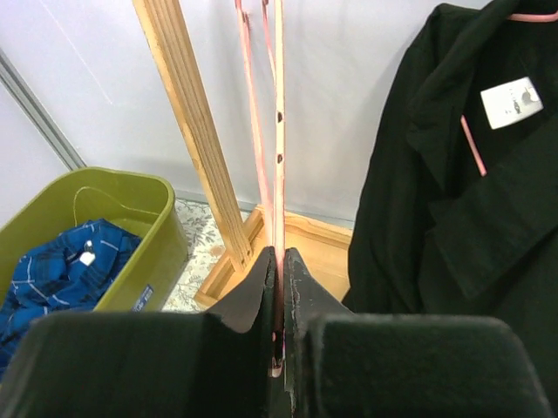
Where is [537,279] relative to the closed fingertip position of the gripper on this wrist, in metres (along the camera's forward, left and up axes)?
(0.055, -0.155, -0.022)

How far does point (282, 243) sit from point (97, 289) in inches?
21.55

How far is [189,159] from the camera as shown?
0.757 meters

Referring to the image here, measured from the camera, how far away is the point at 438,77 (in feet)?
1.012

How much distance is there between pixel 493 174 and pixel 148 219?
2.161 ft

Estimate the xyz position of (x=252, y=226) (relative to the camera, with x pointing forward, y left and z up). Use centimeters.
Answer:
(68.9, 6.0, -2.8)

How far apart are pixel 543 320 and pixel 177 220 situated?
55.2cm

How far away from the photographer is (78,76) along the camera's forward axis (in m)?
0.671

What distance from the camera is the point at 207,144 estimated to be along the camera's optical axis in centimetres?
46.3

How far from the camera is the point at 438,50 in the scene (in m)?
0.367

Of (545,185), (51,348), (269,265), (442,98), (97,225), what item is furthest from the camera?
(97,225)

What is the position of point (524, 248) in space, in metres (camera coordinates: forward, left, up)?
(0.210, -0.151, -0.022)

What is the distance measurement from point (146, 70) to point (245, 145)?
22.1 cm

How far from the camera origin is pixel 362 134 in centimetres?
56.5

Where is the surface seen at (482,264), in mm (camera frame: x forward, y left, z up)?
(239, -141, -36)

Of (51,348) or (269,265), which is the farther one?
(269,265)

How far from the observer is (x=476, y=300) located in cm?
26.1

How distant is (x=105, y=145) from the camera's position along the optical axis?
0.824 m

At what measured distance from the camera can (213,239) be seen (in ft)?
2.415

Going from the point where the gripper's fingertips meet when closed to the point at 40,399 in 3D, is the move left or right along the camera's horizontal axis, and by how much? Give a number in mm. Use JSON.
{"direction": "left", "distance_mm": 20}

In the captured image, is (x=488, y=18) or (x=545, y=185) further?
(x=488, y=18)

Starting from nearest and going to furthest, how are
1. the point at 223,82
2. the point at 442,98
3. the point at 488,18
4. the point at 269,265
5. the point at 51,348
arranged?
the point at 51,348 < the point at 269,265 < the point at 488,18 < the point at 442,98 < the point at 223,82

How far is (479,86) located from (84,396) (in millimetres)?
341

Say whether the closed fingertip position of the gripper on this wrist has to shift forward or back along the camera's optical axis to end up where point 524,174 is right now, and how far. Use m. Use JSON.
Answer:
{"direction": "forward", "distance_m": 0.061}

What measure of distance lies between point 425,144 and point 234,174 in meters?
0.477

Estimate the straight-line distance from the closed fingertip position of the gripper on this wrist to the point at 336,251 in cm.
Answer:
53.7

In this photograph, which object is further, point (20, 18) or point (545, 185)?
point (20, 18)
